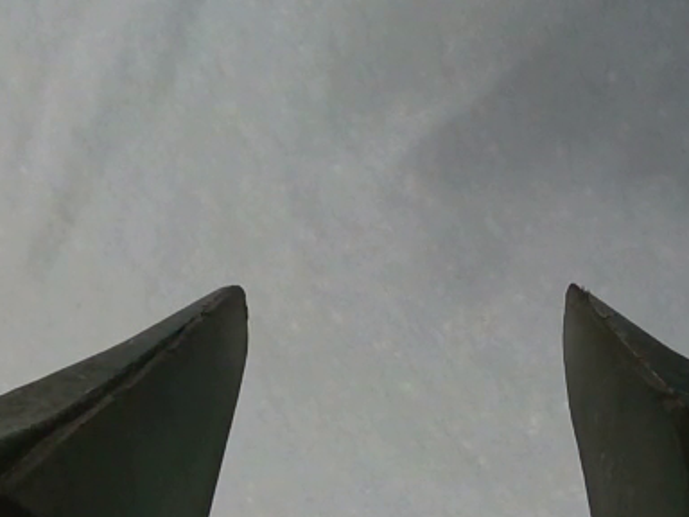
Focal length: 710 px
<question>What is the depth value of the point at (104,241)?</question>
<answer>around 0.239 metres</answer>
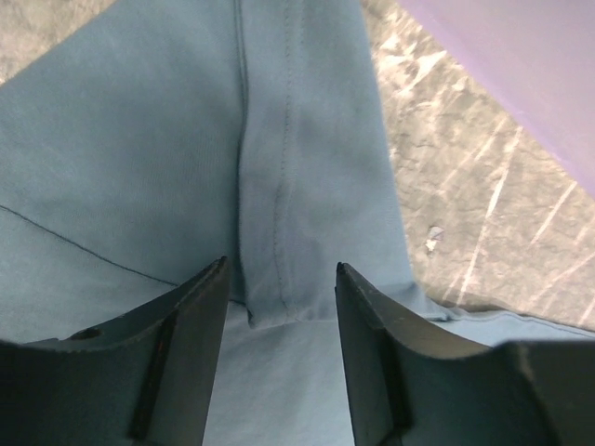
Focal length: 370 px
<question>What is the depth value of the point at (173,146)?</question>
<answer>around 0.136 metres</answer>
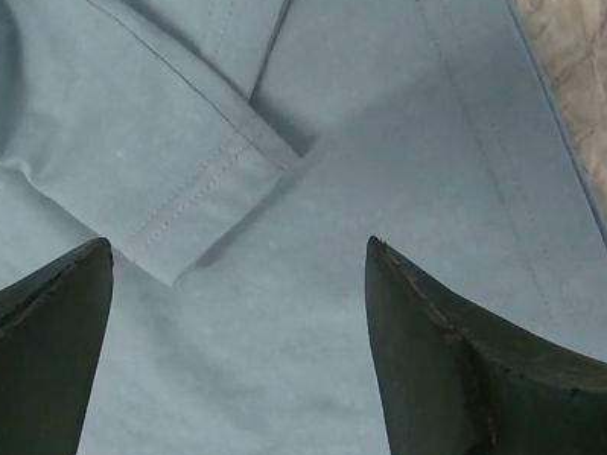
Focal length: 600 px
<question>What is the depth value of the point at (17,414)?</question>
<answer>around 0.092 metres</answer>
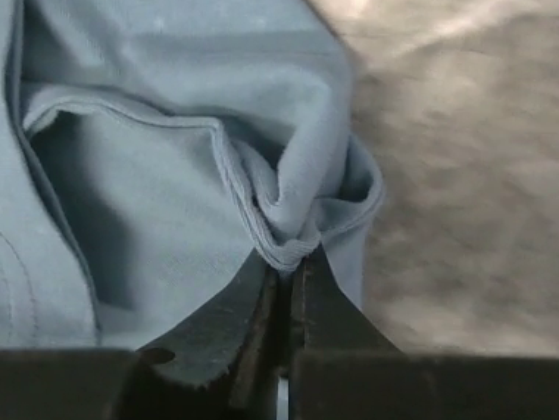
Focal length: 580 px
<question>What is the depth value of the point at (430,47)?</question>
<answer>around 0.139 metres</answer>
